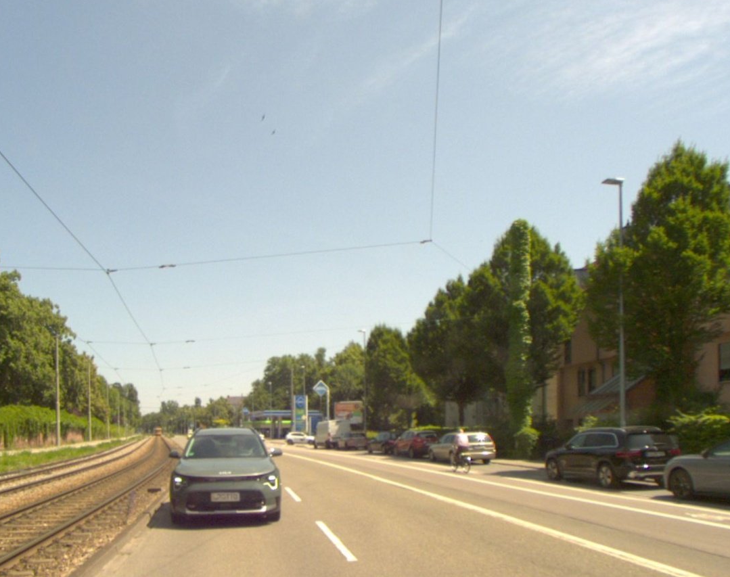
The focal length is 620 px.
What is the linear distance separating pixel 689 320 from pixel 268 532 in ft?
61.1

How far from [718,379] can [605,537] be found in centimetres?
2039

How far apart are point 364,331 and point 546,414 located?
1915 centimetres

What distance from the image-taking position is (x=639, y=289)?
75.9 feet

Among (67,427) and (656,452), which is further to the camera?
(67,427)

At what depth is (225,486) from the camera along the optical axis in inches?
343

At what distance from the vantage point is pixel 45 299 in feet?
221

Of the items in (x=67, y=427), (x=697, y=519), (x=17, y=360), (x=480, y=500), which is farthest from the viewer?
(x=67, y=427)

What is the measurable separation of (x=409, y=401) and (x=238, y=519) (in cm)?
4076

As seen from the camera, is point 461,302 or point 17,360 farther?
point 17,360

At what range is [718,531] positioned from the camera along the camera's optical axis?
10625 mm

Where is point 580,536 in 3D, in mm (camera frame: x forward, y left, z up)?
(9370, -3159, -3712)

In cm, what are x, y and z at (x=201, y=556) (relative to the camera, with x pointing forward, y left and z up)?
(720, 210, -340)

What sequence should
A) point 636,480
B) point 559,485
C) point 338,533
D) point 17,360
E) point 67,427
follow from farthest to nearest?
point 67,427
point 17,360
point 559,485
point 636,480
point 338,533

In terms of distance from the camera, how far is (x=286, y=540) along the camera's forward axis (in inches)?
336

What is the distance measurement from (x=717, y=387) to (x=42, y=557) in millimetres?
26664

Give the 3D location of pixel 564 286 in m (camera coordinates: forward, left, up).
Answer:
(33.83, -9.46, -0.27)

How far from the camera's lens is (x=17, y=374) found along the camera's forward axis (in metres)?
46.9

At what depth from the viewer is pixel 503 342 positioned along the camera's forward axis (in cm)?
3388

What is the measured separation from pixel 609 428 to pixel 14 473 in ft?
72.5

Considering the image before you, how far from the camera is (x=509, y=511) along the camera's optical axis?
1205 centimetres

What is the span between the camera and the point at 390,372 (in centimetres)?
4809

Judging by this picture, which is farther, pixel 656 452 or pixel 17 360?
pixel 17 360
